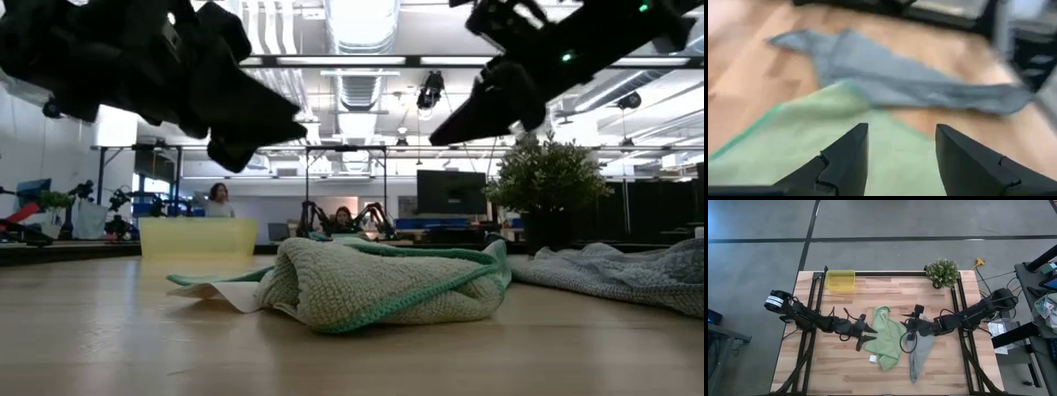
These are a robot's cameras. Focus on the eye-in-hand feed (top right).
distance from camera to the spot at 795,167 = 9.4 in
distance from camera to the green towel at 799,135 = 10.7 in
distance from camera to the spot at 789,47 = 15.5 in
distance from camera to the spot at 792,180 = 2.4 in
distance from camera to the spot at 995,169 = 2.6 in
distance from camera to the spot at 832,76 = 13.9 in
